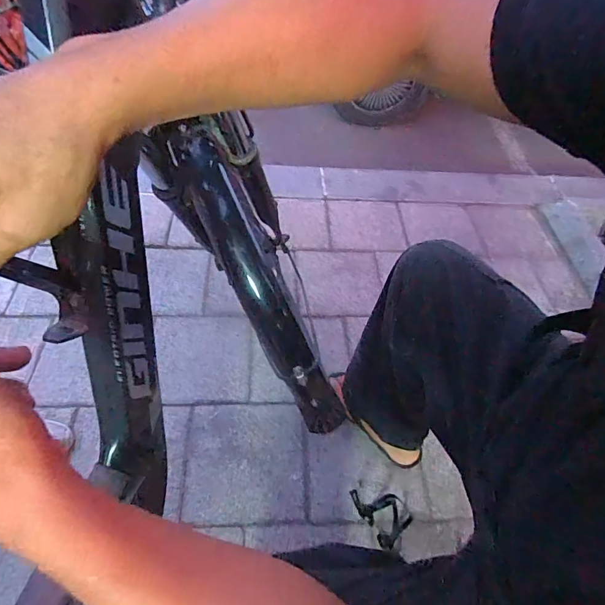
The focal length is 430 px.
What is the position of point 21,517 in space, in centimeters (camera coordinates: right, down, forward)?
(-14.2, 10.9, 21.9)

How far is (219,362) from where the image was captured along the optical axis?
1051mm

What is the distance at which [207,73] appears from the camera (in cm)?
25.3

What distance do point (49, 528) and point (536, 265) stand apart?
1.398 meters

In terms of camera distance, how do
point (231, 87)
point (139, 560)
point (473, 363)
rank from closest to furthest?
point (139, 560)
point (231, 87)
point (473, 363)

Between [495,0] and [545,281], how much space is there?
1156 millimetres

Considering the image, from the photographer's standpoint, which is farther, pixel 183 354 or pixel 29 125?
pixel 183 354

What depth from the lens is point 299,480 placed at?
2.951 ft

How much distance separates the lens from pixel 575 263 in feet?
3.938

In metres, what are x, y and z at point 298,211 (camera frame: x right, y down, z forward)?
(-0.011, -0.301, 1.411)

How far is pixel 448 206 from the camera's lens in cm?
148.3

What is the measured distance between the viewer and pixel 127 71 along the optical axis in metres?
0.230

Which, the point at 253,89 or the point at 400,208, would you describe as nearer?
the point at 253,89

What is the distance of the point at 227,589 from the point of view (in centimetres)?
26.7

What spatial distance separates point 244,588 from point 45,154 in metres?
0.279

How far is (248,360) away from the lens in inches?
41.74

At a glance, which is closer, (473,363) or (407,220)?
(473,363)

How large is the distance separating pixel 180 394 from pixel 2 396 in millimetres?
803

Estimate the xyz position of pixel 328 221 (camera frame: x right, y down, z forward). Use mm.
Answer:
(87, -264, 1398)

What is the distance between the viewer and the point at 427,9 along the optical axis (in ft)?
0.884

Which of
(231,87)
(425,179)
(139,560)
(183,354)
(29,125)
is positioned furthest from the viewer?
(425,179)

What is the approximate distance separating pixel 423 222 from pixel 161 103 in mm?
1215

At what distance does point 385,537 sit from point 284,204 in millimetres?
1013
